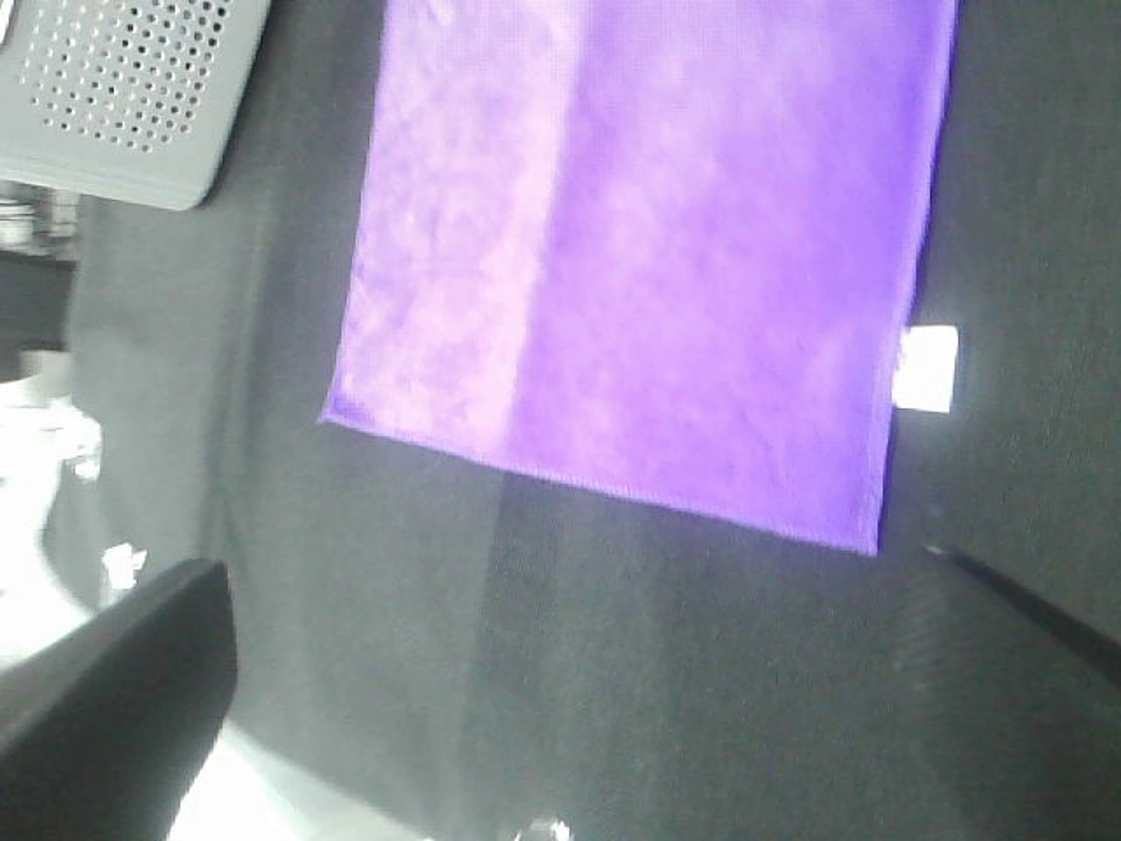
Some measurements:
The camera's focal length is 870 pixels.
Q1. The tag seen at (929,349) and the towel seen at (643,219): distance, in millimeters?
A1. 119 millimeters

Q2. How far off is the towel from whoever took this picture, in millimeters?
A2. 341 millimeters

